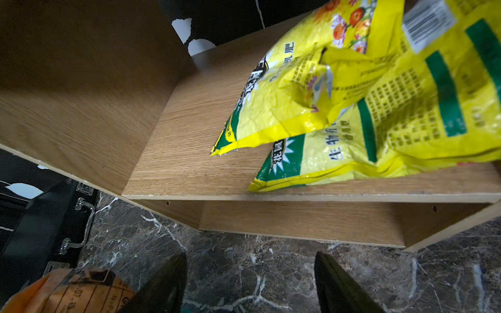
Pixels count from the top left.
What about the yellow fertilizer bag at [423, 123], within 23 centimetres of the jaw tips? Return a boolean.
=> true
